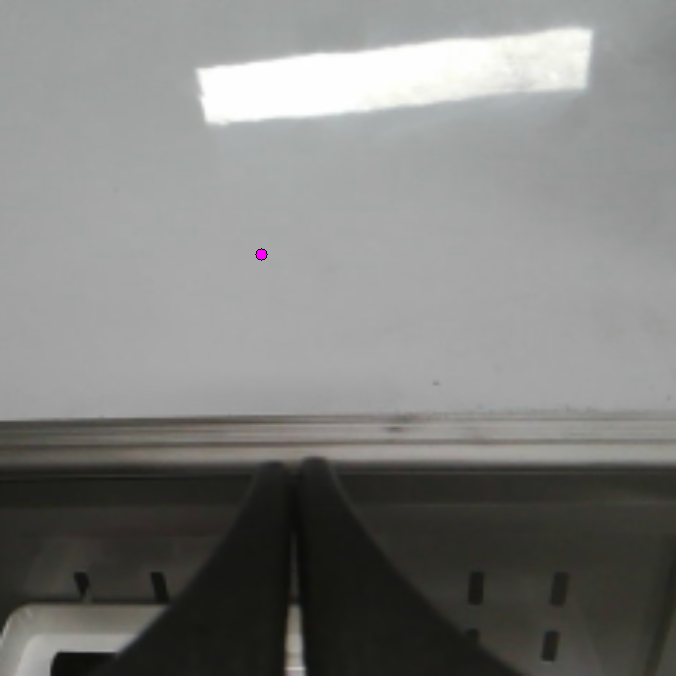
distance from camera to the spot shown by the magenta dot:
10.6 inches
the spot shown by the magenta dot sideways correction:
left by 0.4 inches
